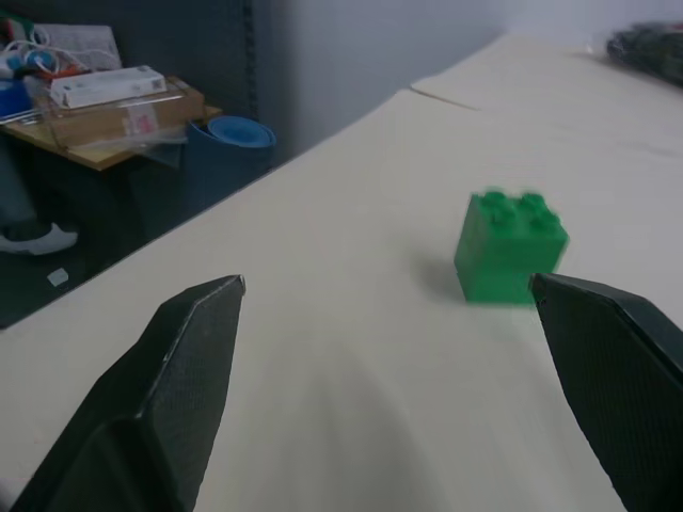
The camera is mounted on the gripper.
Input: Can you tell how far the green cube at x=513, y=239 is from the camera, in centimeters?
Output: 16.3
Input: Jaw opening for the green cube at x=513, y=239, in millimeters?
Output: 44
